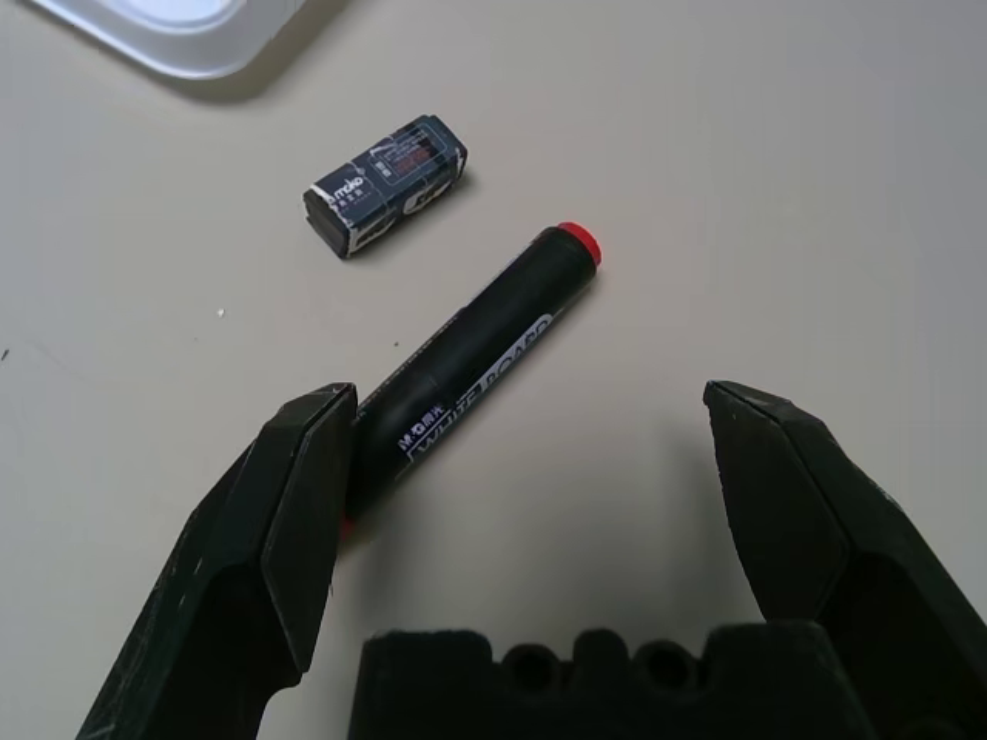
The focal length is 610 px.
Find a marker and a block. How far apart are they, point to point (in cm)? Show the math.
Marker: at (463, 361), depth ≈ 14.3 cm
Block: at (384, 188), depth ≈ 15.4 cm
Difference across the image ≈ 4.8 cm
Depth difference = 15.4 − 14.3 = 1.1 cm
Straight-line distance = √(difference across the image² + depth difference²) = √(4.8² + 1.1²) = 4.9 cm
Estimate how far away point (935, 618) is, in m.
0.066
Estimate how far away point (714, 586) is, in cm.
14.7
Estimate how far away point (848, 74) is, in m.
0.206
